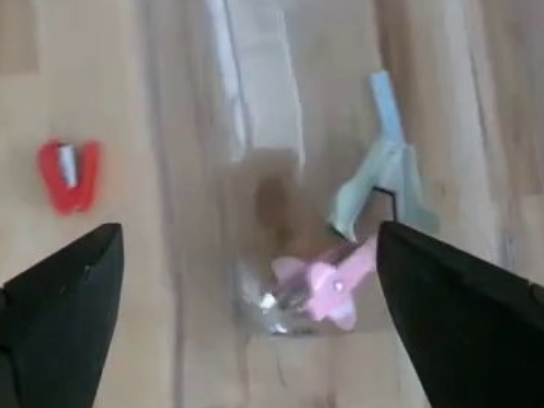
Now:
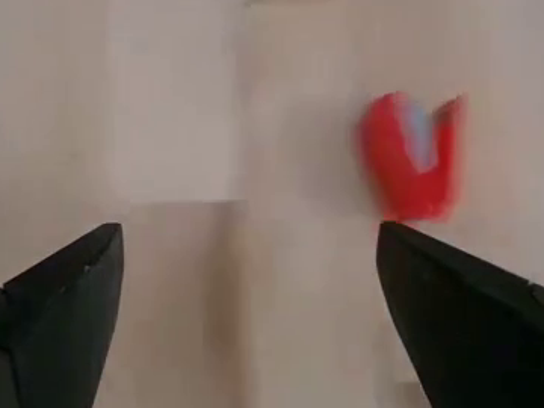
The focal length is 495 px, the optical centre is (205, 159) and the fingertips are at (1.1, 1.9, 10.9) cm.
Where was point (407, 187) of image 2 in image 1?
[66, 197]
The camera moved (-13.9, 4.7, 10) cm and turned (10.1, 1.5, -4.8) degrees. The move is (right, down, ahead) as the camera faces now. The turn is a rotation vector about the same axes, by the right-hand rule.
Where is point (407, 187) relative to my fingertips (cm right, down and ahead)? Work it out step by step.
Same point in image 1: (66, 197)
Lens distortion: small
With the camera's turn undone = (66, 197) rotated by (-10.1, -1.5, 4.8) degrees = (41, 275)
Parallax in x = 41 - 407 = -366 px
Pixels from centre = 41 - 205 = -164 px
Depth = (focal length * move right - pixels from centre * move ahead) / parallax = (495 * (-13.9) - (-164) * 10) / (-366) = (-6880.5 - (-1640)) / (-366) = -5240.5 / (-366) = 14.3 cm
Right of the camera = (x - centre x) * depth / focal length = (407 - 205) * 14.3 / 495 = 5.8 cm
Down from the camera = (y - centre y) * depth / focal length = (187 - 159) * 14.3 / 495 = 0.8 cm
From the fingertips = (right, down, depth) - fingertips = (5.8, 0.8, 14.3) - (1.1, 1.9, 10.9) = (4.7, -1.1, 3.4) cm
Between the fingers? no
